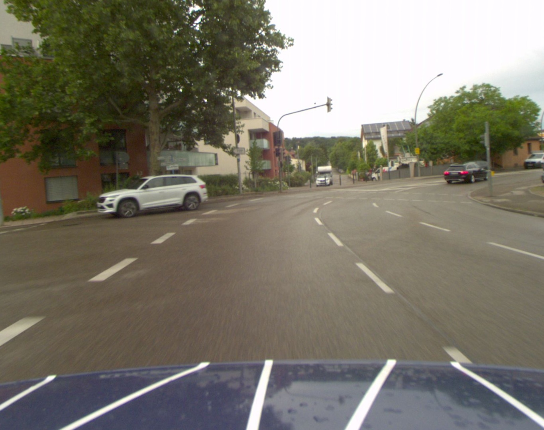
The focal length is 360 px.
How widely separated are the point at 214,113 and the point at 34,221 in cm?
1119

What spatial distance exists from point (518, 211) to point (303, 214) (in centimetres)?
749

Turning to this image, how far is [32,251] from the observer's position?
9.03 metres

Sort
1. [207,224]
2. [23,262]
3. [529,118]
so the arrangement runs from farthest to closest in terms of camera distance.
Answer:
1. [529,118]
2. [207,224]
3. [23,262]

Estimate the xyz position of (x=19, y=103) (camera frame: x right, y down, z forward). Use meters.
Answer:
(-11.13, -4.93, 15.52)

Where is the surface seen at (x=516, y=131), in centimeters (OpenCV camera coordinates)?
(2671, -913, 3898)

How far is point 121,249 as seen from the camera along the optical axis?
28.5 feet

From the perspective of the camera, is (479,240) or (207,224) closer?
(479,240)

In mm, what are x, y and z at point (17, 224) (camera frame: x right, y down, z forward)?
(-11960, 391, 17163)

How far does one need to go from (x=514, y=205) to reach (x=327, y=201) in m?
8.16

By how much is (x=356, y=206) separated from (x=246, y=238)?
318 inches

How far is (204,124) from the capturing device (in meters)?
21.1

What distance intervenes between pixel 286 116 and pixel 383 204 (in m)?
10.2

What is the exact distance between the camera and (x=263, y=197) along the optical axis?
22.7 meters

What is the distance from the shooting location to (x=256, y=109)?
53.1 meters

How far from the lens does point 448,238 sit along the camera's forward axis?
8574mm

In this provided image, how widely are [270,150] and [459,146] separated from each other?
2495 centimetres

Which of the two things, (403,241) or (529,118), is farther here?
(529,118)

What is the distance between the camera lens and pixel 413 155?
131ft

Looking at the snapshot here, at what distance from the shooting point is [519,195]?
665 inches

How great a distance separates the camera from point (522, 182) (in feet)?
81.1

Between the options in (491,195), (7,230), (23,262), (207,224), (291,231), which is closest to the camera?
(23,262)

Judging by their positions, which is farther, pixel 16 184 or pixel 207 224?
pixel 16 184
